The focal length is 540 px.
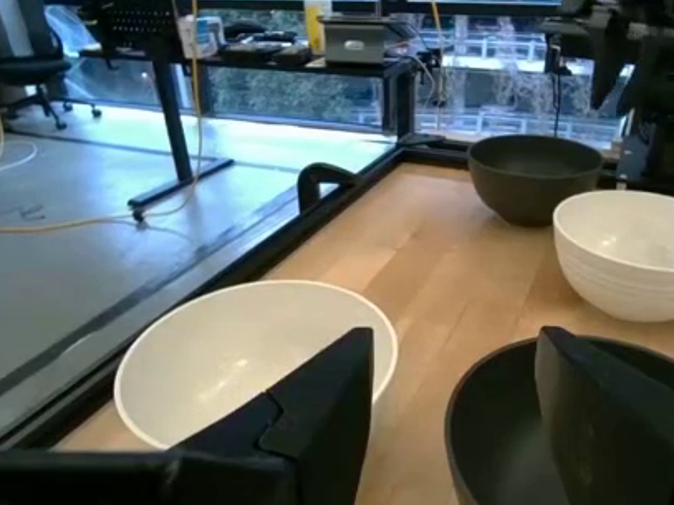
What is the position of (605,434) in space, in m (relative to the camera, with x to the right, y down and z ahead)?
(0.038, 0.026, 0.072)

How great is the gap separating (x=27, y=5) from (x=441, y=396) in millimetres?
4619

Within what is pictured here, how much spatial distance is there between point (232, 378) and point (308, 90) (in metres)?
3.496

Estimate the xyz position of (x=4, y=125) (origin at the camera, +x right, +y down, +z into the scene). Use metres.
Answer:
(-2.383, -0.921, 4.217)

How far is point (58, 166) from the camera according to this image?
11.563ft

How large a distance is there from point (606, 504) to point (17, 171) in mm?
3928

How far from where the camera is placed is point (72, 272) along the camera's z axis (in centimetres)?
235.3

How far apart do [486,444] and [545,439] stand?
0.149ft

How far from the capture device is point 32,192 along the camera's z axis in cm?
315.4

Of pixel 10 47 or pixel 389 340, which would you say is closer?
pixel 389 340

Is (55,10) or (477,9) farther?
(55,10)

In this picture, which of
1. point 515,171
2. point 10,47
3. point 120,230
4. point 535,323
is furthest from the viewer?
point 10,47

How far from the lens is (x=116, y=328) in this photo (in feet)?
6.478

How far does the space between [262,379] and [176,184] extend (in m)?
2.899

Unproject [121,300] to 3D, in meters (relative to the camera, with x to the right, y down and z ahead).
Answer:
(-0.797, 0.182, 2.131)

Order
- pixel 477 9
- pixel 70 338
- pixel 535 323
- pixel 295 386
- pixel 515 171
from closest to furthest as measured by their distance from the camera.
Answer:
pixel 295 386 < pixel 535 323 < pixel 515 171 < pixel 70 338 < pixel 477 9

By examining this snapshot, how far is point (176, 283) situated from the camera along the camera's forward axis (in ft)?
7.244

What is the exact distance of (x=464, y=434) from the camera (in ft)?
0.893

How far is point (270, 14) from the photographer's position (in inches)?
137.69

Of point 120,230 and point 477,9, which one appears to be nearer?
point 120,230

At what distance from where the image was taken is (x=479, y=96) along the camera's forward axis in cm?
320.4

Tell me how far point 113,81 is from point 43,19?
584 mm

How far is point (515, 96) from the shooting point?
3.108m
